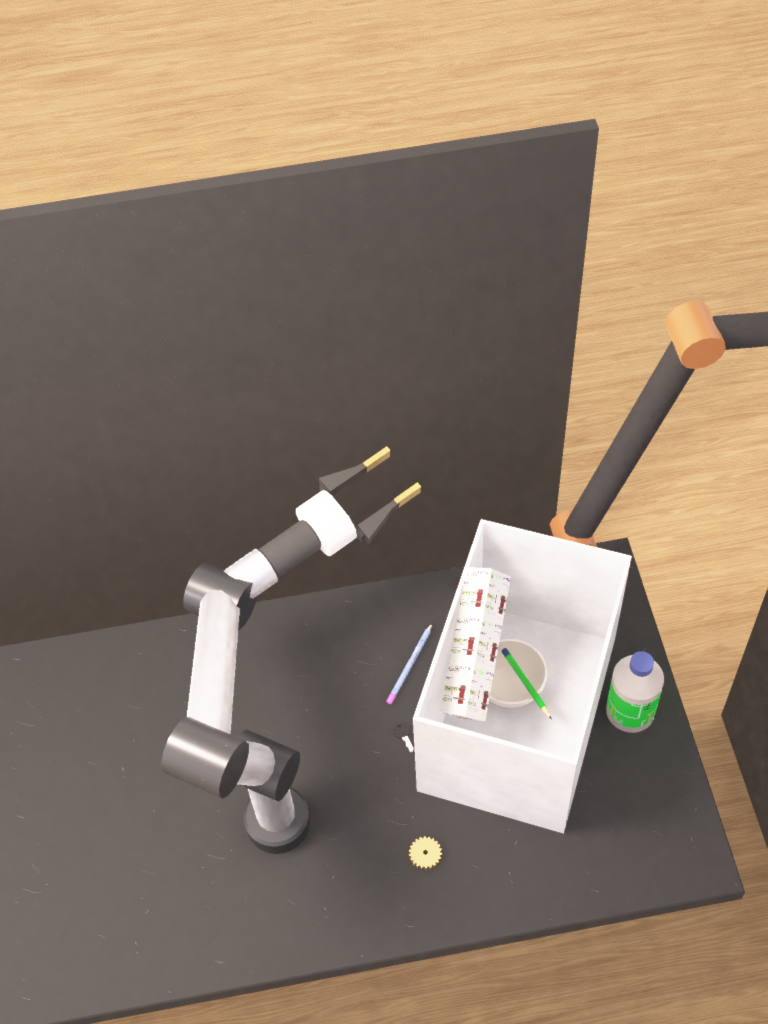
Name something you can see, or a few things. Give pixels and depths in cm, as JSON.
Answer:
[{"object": "pen", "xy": [409, 665], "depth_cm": 194.6}, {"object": "pencil", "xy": [525, 681], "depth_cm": 188.1}]

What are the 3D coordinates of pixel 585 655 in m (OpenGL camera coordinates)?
(0.282, -0.201, -1.949)

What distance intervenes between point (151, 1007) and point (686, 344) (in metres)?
1.027

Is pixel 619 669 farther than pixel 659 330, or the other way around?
pixel 659 330

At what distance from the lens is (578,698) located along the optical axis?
1.912 m

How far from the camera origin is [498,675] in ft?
6.339

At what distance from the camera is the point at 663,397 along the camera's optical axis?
165.2 centimetres

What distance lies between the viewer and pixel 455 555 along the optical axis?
106.36 inches

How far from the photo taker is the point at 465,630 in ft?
5.764

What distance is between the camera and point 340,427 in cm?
230.7

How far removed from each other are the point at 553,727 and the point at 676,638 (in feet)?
3.162

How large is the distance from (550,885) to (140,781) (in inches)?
22.09

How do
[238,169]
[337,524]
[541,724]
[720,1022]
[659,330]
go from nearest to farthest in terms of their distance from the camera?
[337,524], [541,724], [720,1022], [659,330], [238,169]

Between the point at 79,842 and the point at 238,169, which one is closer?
the point at 79,842

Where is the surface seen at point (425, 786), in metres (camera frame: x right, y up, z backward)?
(0.055, -0.361, -1.827)

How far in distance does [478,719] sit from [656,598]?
1181 millimetres

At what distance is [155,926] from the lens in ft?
5.781

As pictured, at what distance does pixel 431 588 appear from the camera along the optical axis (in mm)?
2023
